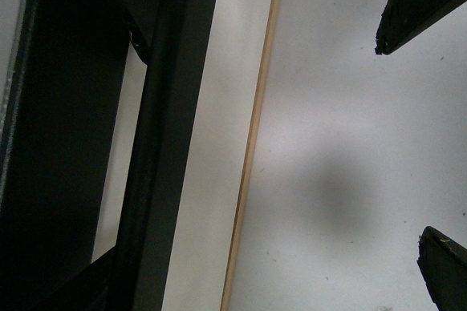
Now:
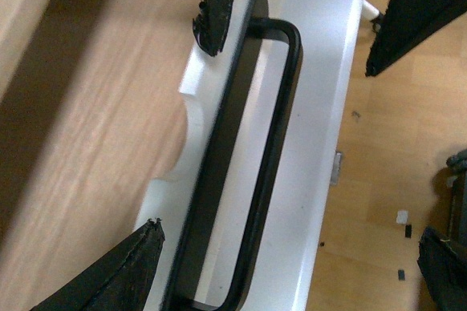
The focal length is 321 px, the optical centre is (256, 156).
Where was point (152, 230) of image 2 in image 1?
on the gripper
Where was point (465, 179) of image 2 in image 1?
out of view
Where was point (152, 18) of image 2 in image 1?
out of view
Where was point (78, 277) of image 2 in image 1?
on the gripper
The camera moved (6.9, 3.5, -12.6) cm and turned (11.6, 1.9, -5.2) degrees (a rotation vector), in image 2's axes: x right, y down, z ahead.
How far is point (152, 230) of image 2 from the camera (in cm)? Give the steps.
Same point in image 1: it moves with the camera, so can't triangulate
Estimated depth ~ 9.4 cm
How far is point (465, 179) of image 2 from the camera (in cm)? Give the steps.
Same point in image 1: out of view, so can't triangulate
Estimated depth ~ 80.4 cm
